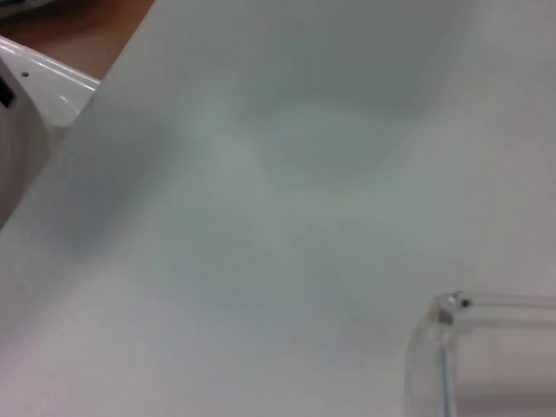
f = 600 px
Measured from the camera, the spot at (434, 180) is 23.5 centimeters away.
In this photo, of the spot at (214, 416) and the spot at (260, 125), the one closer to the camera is the spot at (214, 416).
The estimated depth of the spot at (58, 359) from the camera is 20.8 centimeters.
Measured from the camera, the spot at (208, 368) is 20.9 centimeters away.
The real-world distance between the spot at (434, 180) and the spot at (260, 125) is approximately 7.1 centimeters.
